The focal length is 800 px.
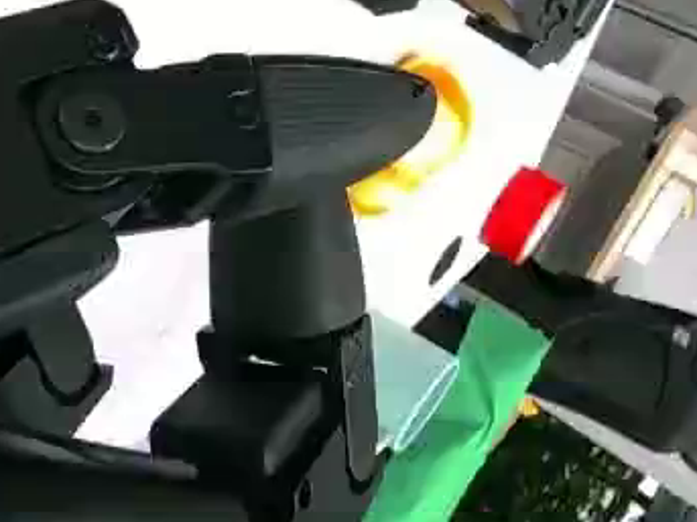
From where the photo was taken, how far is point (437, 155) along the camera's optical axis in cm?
45.1

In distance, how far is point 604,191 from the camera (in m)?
2.365

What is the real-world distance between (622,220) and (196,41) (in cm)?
195.6

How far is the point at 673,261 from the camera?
2593 mm

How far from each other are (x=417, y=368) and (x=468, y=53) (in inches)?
8.16

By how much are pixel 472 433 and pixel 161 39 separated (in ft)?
3.252

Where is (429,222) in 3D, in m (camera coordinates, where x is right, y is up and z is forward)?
(0.066, 0.031, 0.678)

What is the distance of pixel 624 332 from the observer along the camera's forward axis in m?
1.621

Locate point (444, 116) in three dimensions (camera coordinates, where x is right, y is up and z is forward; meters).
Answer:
(0.050, 0.077, 0.445)

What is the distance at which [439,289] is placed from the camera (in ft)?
2.820

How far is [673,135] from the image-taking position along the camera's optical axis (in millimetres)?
2104

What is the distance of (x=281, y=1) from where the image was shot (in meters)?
0.308

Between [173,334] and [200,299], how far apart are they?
0.067 ft

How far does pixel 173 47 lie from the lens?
0.871ft

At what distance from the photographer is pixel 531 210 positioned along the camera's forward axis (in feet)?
2.775

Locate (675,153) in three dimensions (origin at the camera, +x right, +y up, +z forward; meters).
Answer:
(0.861, 0.281, 2.236)
